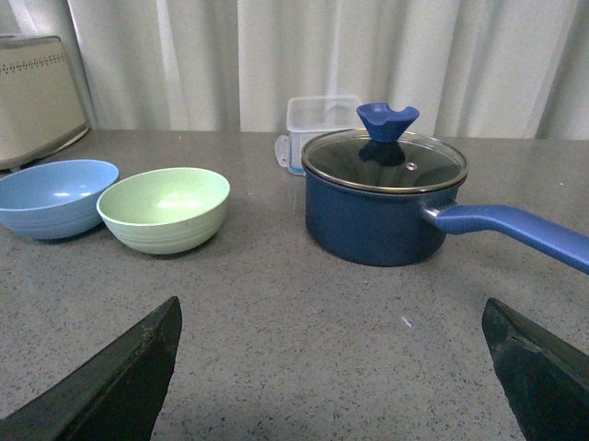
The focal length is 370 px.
### Quick one: point (61,144) or point (230,108), which is farther out from the camera?
Point (230,108).

### Say the depth of point (32,151).
0.592 metres.

### What distance separates point (424,128) from the camera?
0.745 metres.

### How far does the camera sit from point (318,244)?
0.402 metres.

### From the camera, how far is point (495,140)?
0.725 metres.

